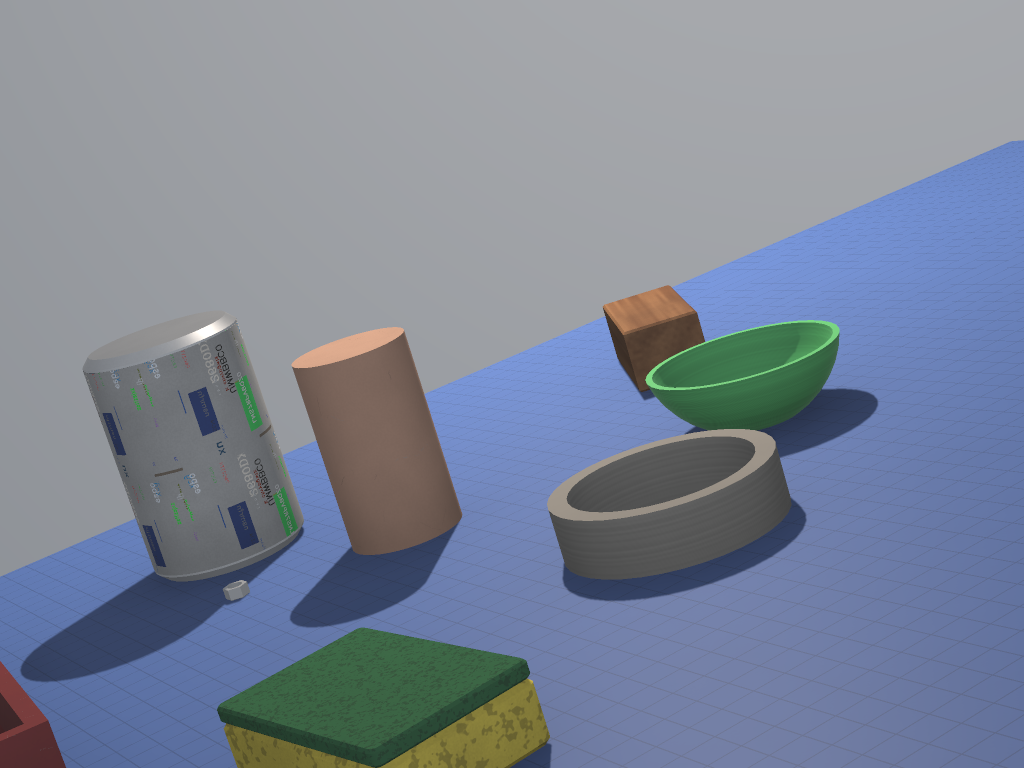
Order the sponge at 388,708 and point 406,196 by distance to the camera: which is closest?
The sponge at 388,708 is nearer.

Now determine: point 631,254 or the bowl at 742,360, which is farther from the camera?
That's point 631,254.

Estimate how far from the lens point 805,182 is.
Point 805,182 sits about 315.0 centimetres away.

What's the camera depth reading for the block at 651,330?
Around 96.0 centimetres.

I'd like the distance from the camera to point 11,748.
Roughly 64.2 centimetres.

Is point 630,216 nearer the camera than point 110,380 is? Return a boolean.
False

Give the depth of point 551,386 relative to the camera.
It's 103.7 centimetres away.

